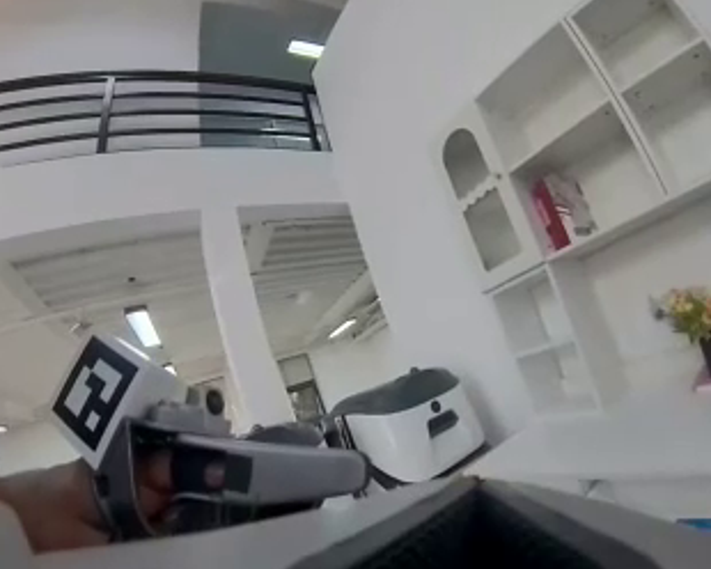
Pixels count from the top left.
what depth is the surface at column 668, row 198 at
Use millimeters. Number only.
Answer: 587
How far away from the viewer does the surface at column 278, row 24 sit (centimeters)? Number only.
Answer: 456.6
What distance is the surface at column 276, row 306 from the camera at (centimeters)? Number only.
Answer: 486.3
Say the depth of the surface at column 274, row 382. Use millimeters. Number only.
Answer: 1919
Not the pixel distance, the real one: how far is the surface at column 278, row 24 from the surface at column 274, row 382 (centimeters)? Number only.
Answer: 494.9
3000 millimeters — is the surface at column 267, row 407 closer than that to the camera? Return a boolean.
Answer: True
